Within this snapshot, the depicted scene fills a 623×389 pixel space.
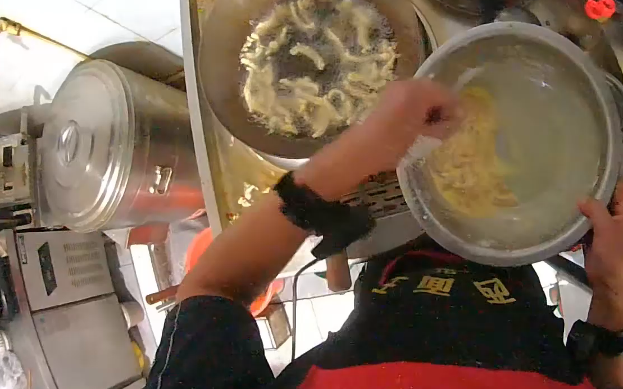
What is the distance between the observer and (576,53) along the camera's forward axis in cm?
29.2

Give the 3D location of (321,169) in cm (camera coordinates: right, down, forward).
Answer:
(1.0, -2.3, 32.0)

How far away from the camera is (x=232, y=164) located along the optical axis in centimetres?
72.9

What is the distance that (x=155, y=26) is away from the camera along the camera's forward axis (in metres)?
1.038

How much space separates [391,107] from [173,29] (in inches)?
42.06

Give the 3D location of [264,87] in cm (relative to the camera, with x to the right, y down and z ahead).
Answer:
(-9.0, -19.9, 62.2)

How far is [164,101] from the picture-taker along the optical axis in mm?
896

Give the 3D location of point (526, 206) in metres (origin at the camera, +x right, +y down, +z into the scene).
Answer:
(0.297, 0.021, 0.414)

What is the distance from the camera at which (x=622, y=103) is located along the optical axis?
0.454m

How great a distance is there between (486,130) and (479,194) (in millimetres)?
99

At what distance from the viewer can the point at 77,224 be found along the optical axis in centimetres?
92.0

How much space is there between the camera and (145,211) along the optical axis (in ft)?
3.408

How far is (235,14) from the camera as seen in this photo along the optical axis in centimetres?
65.3

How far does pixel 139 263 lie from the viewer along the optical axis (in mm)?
1577
